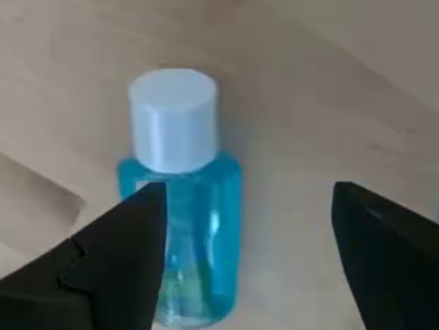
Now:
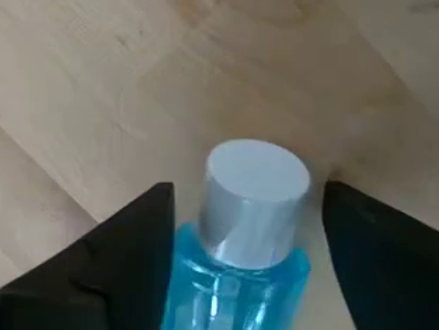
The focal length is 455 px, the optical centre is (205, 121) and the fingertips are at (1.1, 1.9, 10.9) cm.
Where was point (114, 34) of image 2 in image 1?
[13, 19]
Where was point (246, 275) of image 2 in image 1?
[186, 178]
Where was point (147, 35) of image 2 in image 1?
[38, 12]
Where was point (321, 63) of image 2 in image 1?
out of view
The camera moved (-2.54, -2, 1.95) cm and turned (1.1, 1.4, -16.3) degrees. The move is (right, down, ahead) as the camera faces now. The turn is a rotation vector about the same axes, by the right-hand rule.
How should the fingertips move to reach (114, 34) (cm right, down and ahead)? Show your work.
In image 1: (13, 19)
Lens distortion: small
With the camera's turn undone = (13, 19) rotated by (-1.1, -1.4, 16.3) degrees = (36, -24)
Disparity in x = 36 − 114 = -78 px
Pixels from centre = 36 − 205 = -169 px
Depth = (focal length × move right − pixels from centre × move ahead) / disparity = (455 × (-2.54) − (-169) × 1.95) / (-78) = (-1155.7 − (-329.55)) / (-78) = -826.15 / (-78) = 10.6 cm
Right of the camera = (x − centre x) × depth / focal length = (114 − 205) × 10.6 / 455 = -2.1 cm
Down from the camera = (y − centre y) × depth / focal length = (34 − 121) × 10.6 / 455 = -2.0 cm
From the fingertips = (right, down, depth) − fingertips = (-2.1, -2.0, 10.6) − (1.1, 1.9, 10.9) = (-3.2, -3.9, -0.3) cm
If I closed now, would that point be between the fingertips? no
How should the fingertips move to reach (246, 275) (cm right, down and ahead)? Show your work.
In image 1: (186, 178)
Lens distortion: small
With the camera's turn undone = (186, 178) rotated by (-1.1, -1.4, 16.3) degrees = (158, 178)
Disparity in y = 178 − 275 = -97 px
Pixels from centre = 178 − 121 = 57 px
Depth = (focal length × move down − pixels from centre × move ahead) / disparity = (455 × (-2) − 57 × 1.95) / (-97) = (-910 − 111.15) / (-97) = -1021.15 / (-97) = 10.5 cm
Right of the camera = (x − centre x) × depth / focal length = (246 − 205) × 10.5 / 455 = 0.9 cm
Down from the camera = (y − centre y) × depth / focal length = (275 − 121) × 10.5 / 455 = 3.6 cm
From the fingertips = (right, down, depth) − fingertips = (0.9, 3.6, 10.5) − (1.1, 1.9, 10.9) = (-0.2, 1.7, -0.4) cm
If I closed now, would that point be between the fingertips? maybe
